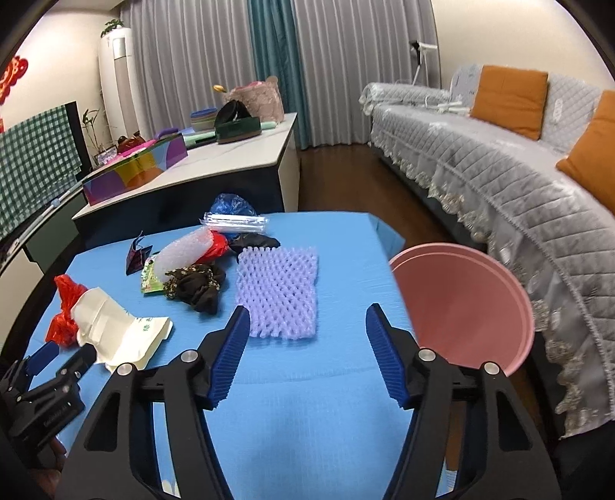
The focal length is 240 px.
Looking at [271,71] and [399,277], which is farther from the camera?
[271,71]

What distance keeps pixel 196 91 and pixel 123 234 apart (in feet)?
6.505

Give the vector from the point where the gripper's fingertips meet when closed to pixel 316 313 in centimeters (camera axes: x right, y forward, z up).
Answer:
(0.9, 11.0, -2.6)

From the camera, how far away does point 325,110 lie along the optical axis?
72.77 inches

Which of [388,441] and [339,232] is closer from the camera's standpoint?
[388,441]

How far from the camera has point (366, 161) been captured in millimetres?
1585

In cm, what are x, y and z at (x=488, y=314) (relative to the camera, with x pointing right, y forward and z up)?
(31.4, 31.0, -10.7)

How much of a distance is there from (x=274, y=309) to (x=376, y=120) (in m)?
1.516

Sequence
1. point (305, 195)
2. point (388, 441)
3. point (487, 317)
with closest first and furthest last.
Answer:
point (388, 441) < point (487, 317) < point (305, 195)

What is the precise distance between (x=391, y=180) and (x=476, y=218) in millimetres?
824

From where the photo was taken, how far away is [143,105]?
1.484 metres

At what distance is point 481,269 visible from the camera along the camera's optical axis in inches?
12.53

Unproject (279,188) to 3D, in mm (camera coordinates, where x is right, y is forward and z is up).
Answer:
(-47, 389, 110)

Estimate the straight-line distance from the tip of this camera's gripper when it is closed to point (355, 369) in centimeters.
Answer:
9.5

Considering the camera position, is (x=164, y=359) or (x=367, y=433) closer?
(x=367, y=433)

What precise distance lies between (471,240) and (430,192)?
0.802 feet

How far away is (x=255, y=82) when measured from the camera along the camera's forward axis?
743mm

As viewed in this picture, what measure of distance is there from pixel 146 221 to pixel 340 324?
0.430m

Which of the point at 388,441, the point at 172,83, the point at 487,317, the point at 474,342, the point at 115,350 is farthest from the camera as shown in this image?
the point at 172,83

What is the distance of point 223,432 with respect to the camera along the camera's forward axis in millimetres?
145

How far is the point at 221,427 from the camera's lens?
0.150 metres

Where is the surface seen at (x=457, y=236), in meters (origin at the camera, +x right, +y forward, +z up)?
(0.496, 0.669, 0.055)

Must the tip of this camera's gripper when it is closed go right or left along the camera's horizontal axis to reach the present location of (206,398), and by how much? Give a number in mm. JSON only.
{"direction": "left", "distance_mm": 33}

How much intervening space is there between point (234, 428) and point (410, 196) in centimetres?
119.1

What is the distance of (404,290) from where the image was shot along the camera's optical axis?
0.379 meters

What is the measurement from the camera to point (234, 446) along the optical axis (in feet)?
0.446

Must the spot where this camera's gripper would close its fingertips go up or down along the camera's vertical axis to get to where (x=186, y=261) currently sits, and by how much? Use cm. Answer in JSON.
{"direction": "up", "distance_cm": 2.7}
